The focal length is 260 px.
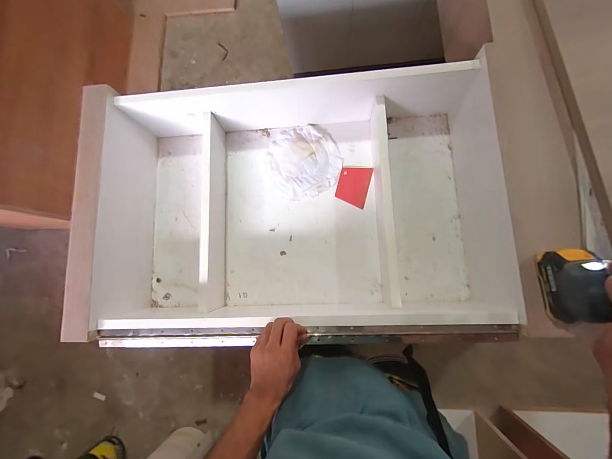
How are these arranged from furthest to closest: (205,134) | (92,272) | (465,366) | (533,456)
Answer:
1. (465,366)
2. (533,456)
3. (205,134)
4. (92,272)

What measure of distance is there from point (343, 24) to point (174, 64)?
893mm

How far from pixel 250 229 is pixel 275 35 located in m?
1.141

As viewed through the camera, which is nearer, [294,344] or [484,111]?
[294,344]

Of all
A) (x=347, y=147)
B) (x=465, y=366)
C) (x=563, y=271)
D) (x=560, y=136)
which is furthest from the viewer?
(x=465, y=366)

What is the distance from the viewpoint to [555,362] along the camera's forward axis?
1.038 metres

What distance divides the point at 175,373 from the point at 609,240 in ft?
4.960

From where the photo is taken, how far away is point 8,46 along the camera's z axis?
0.908 m

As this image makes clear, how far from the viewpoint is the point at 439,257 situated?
64.6 centimetres

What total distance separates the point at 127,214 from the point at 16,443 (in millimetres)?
1480

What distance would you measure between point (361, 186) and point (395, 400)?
473 mm

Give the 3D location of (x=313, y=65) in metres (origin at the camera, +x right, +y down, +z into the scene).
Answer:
(0.033, -0.755, 1.212)

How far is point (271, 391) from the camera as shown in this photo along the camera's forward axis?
0.429 m

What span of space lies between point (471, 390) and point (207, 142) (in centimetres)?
148.3

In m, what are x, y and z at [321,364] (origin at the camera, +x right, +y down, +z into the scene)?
(0.031, 0.265, 0.520)

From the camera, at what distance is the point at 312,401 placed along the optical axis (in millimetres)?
423

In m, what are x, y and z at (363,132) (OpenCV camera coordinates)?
(0.156, -0.263, 0.717)

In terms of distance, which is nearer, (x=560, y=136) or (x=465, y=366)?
(x=560, y=136)

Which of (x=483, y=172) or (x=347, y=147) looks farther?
(x=347, y=147)

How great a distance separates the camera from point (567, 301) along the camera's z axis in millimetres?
410

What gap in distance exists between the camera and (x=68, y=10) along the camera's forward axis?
1.051 m

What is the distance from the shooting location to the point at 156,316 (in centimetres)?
66.8

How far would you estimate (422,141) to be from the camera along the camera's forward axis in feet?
2.286
